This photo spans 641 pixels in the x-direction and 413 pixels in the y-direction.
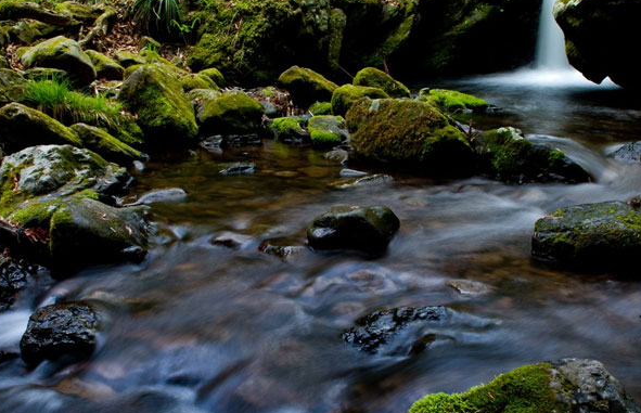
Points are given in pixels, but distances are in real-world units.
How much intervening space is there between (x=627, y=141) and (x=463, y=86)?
5.70 m

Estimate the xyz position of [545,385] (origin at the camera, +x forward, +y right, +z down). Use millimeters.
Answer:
(1970, 799, 639)

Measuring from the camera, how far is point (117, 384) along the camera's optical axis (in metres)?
2.88

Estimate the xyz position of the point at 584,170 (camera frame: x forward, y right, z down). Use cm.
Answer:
(583, 274, -37)

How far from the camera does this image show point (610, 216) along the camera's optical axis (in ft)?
12.3

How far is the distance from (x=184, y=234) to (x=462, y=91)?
8.34 meters

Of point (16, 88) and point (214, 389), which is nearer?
point (214, 389)

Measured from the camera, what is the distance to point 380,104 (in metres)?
6.92

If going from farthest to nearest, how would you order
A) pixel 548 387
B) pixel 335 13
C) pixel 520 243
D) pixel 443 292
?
pixel 335 13
pixel 520 243
pixel 443 292
pixel 548 387

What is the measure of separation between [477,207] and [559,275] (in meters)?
1.61

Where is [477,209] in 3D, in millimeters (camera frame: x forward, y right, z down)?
(5162, 1455, 35)

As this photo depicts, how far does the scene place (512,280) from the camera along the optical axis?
3689mm

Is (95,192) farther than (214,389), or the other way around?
(95,192)

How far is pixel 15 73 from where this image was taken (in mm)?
6921

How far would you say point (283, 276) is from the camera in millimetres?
3910

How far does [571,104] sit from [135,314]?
8.58 meters

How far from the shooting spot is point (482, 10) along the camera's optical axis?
43.2 feet

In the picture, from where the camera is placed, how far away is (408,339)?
9.90 feet

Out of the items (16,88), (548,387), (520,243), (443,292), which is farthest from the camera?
(16,88)

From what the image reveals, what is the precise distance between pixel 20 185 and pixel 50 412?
8.65 feet

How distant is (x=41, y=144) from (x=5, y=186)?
2.98ft

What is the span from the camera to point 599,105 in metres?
9.32

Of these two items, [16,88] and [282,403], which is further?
[16,88]
